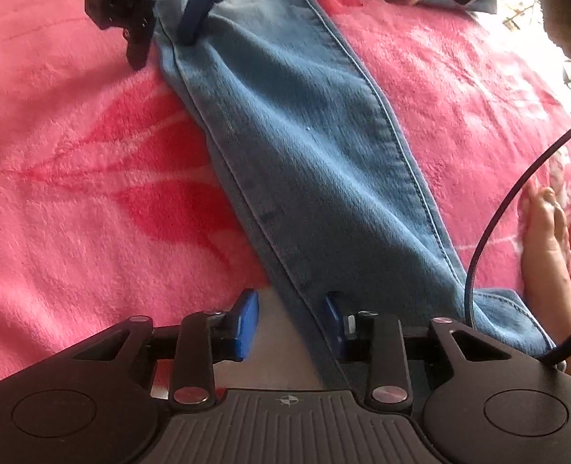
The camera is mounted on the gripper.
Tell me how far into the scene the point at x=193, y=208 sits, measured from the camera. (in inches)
That's 6.6 in.
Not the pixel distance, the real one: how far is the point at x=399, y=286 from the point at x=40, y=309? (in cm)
17.7 cm or so.
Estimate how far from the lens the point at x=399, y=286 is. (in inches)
Somewhere near 5.9 in.
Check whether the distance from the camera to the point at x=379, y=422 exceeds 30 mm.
Yes.
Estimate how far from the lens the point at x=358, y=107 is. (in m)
Looks like 0.200 m.
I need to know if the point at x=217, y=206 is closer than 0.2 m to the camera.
Yes.
